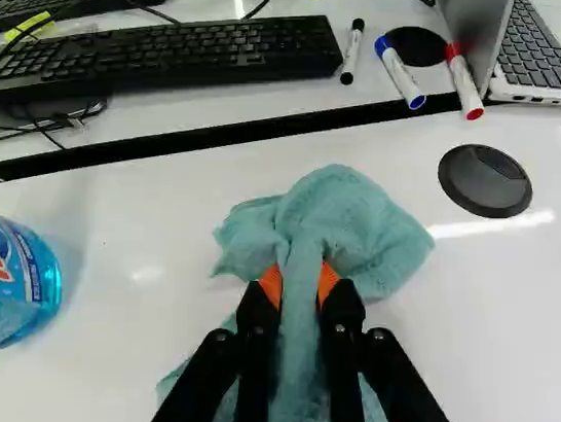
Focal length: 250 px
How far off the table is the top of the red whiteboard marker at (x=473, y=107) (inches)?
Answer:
0.8 in
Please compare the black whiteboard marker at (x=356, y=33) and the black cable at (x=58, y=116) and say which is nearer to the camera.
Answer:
The black cable
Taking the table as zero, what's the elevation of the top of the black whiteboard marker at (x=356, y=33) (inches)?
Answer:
0.7 in
